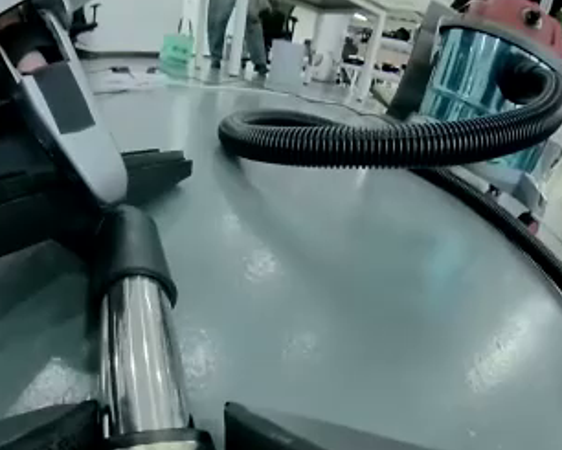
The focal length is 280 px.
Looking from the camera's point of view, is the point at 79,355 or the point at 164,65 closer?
the point at 79,355

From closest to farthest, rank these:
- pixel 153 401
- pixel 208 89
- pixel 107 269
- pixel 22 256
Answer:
pixel 153 401, pixel 107 269, pixel 22 256, pixel 208 89

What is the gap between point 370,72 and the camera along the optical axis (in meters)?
2.18

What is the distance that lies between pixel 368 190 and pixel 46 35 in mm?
385

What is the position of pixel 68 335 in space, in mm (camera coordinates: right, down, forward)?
(-100, 54, 101)

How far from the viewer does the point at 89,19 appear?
2.46m

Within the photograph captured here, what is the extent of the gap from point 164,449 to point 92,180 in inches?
4.94

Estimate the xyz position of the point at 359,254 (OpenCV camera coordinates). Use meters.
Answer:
(0.067, 0.024, 0.252)

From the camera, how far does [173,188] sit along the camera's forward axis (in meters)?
0.25

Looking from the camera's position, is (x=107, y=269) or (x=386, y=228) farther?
(x=386, y=228)

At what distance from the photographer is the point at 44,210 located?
0.11 meters

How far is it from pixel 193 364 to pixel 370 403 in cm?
9.4

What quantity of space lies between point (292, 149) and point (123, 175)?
0.565 ft

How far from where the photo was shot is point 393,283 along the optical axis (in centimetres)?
23.3

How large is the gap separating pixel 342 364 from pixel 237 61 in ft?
6.01

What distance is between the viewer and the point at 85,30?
2.36 m

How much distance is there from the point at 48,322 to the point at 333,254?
0.692ft

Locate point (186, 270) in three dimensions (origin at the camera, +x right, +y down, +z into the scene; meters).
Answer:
(-0.058, 0.029, 0.168)

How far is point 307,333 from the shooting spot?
15.9cm

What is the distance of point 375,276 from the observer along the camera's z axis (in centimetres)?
23.3

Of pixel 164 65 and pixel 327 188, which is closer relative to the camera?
pixel 327 188

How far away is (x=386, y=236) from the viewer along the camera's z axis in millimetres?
300

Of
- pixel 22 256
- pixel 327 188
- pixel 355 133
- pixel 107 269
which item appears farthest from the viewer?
pixel 327 188
